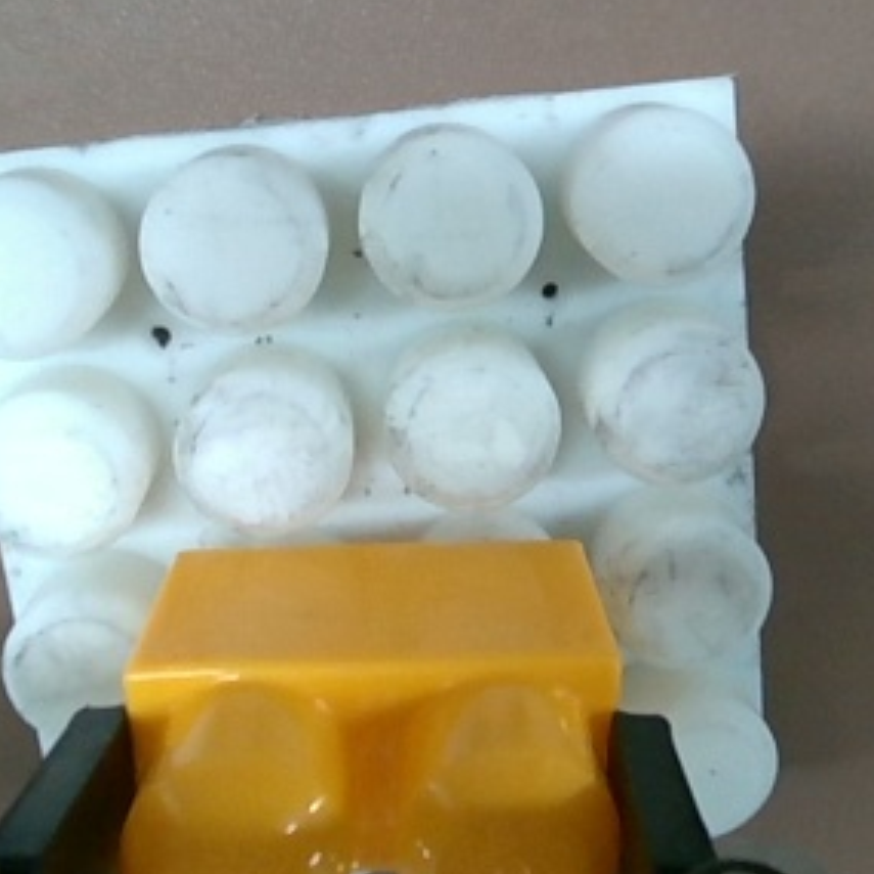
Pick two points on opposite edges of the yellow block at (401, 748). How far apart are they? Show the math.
Actual span ≈ 5.8 cm
Endpoints: (136, 748), (602, 748)
Span in the image = 602 − 136 = 466 px
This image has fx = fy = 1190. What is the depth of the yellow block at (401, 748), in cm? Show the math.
Distance = focal length × actual span / span in the image = 1190 × 5.8 / 466 = 14.8 cm
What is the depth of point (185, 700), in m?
0.146
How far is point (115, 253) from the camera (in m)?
0.179
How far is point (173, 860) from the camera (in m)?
0.130
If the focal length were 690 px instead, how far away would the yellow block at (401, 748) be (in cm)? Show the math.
Distance = focal length × actual span / span in the image = 690 × 5.8 / 466 = 8.6 cm
